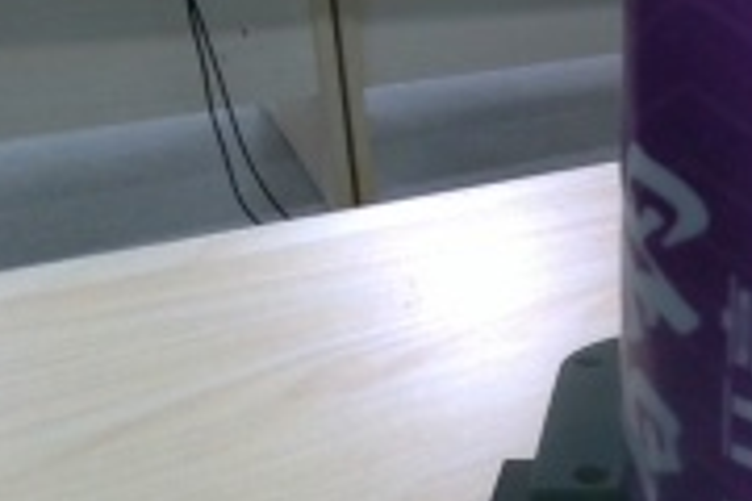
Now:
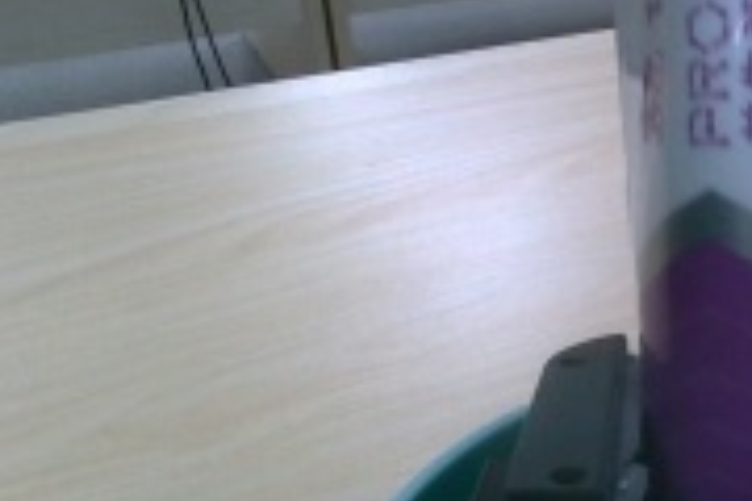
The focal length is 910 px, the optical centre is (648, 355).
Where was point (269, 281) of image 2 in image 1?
[317, 430]
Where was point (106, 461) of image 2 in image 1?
out of view
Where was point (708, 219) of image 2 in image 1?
moved
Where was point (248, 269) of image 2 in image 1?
[297, 416]
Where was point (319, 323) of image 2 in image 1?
[364, 474]
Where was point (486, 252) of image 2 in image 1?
[518, 399]
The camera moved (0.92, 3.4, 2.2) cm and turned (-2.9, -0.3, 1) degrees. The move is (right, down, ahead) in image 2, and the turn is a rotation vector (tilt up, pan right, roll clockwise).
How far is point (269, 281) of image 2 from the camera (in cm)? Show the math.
Same point in image 1: (317, 430)
Lens distortion: small
With the camera's turn undone = (317, 430) rotated by (2.9, 0.3, -1) degrees = (324, 389)
Disparity in y = 389 - 281 = 108 px
Pixels from centre = 389 - 355 = 34 px
Depth = (focal length * move down - pixels from centre * move ahead) / disparity = (910 * 3.4 - 34 * 2.2) / 108 = (3094 - 74.8) / 108 = 3019.2 / 108 = 28.0 cm
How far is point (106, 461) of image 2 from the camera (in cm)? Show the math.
Same point in image 1: out of view, so can't triangulate
Depth ≈ 22.4 cm
